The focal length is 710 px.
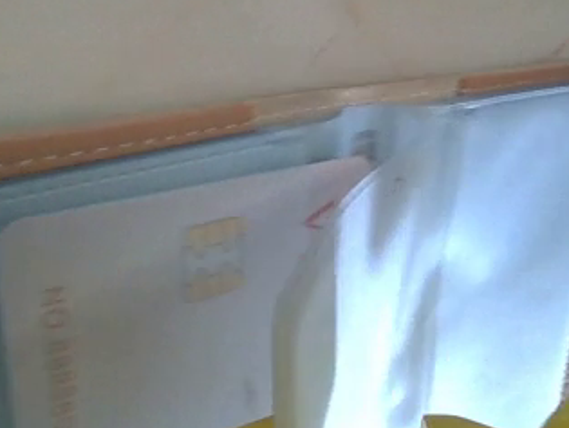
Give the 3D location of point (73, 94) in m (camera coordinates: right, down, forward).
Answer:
(-0.025, -0.014, 0.087)

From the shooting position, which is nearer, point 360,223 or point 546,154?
point 360,223

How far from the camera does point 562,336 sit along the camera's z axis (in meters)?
0.164

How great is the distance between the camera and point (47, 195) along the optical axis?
0.277 ft

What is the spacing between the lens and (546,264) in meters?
0.149

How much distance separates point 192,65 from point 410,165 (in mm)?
42

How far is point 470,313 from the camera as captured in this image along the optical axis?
0.139 metres

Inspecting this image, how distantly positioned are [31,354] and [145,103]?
0.111 ft

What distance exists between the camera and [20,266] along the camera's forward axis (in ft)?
0.281

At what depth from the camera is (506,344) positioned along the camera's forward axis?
150mm

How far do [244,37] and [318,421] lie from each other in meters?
0.064

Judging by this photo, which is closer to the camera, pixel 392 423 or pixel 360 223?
pixel 360 223

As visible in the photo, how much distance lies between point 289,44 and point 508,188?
5.6 cm

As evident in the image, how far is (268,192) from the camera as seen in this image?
0.102m

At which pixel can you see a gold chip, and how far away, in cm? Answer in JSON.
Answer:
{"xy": [212, 260], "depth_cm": 10.0}

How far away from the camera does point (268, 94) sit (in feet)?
0.339

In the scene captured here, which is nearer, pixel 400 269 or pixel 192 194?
pixel 192 194

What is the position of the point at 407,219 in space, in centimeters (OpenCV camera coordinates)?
(2.1, 0.1, 12.0)
